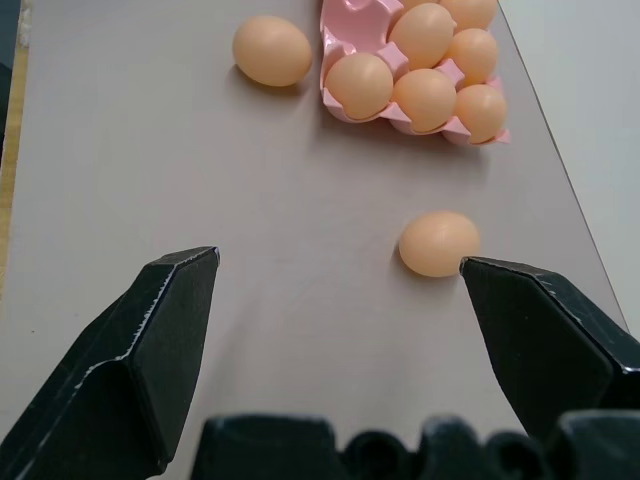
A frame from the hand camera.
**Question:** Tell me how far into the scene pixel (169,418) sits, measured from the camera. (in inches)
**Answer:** About 2.7 in.

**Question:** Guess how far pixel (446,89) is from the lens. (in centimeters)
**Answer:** About 24.4 cm.

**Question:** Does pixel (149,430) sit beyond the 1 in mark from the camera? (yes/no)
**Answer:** Yes.

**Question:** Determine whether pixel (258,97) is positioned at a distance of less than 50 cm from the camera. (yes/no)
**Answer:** Yes.

